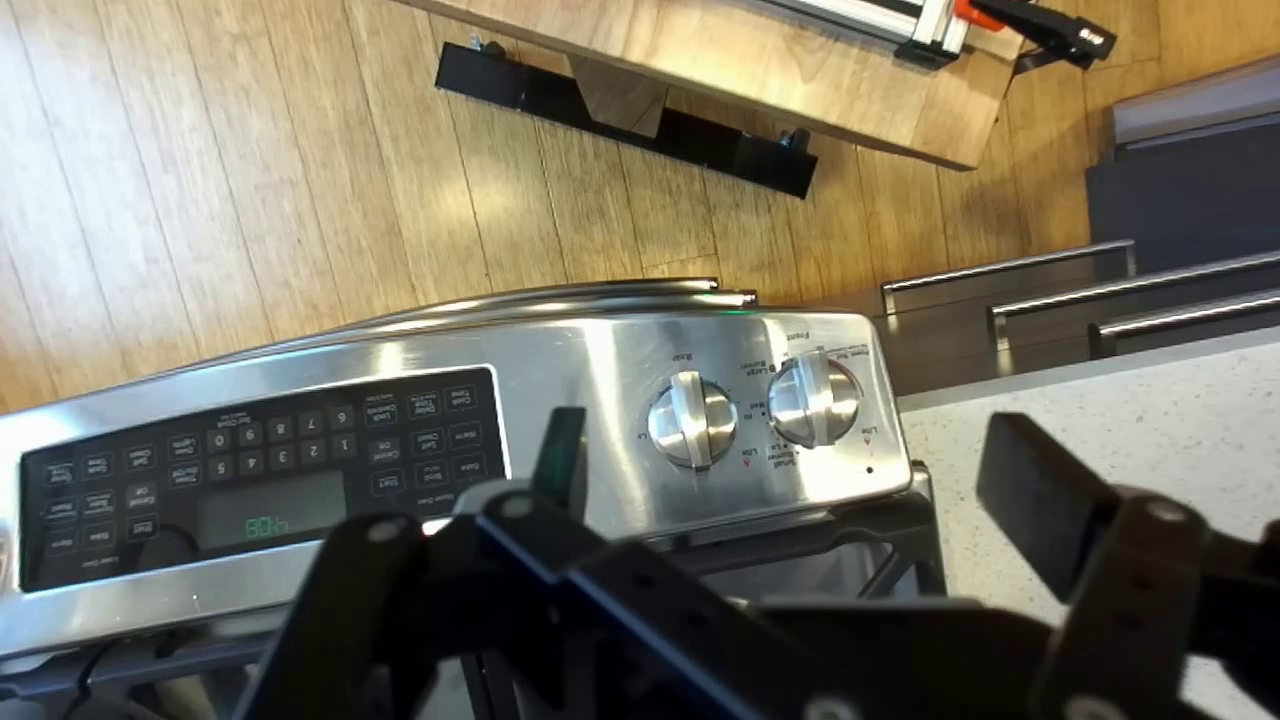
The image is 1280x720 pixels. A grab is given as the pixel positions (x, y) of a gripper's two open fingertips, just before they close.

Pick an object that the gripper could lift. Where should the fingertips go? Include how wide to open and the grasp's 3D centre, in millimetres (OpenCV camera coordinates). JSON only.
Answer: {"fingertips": [[663, 478], [710, 362]], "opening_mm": 72, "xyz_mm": [25, 33, 421]}

